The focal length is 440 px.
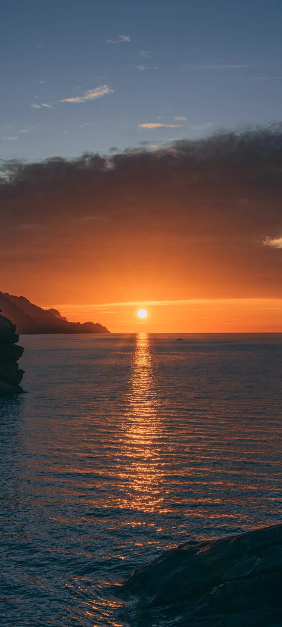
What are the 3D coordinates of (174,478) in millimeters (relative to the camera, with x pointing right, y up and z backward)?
(2161, -10683, -28562)

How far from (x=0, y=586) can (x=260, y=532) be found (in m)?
9.61

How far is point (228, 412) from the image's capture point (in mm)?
53125

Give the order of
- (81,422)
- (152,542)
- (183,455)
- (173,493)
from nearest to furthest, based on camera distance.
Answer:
(152,542) < (173,493) < (183,455) < (81,422)

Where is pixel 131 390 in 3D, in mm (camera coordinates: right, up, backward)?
(-1656, -13472, -76812)

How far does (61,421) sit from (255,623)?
38.4m

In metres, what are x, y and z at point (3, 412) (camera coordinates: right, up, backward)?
(-17.63, -12.62, -56.44)

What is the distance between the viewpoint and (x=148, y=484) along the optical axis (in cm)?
2750

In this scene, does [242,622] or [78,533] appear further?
[78,533]

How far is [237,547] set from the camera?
14.4 meters

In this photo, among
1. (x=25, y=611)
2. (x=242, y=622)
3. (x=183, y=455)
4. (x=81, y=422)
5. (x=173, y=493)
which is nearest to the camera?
(x=242, y=622)

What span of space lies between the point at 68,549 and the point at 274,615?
9888mm

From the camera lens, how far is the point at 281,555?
13070 millimetres

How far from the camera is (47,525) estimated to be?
21.4m

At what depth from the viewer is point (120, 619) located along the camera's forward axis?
1420cm

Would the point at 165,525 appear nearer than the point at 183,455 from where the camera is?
Yes

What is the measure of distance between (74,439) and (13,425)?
10.9 m

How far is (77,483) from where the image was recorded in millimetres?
27484

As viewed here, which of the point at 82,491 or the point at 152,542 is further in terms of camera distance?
the point at 82,491

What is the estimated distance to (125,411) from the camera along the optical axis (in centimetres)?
5578

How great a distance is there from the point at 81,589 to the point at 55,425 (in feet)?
103

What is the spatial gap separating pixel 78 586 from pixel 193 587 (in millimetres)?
4595

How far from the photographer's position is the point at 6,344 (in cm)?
7381
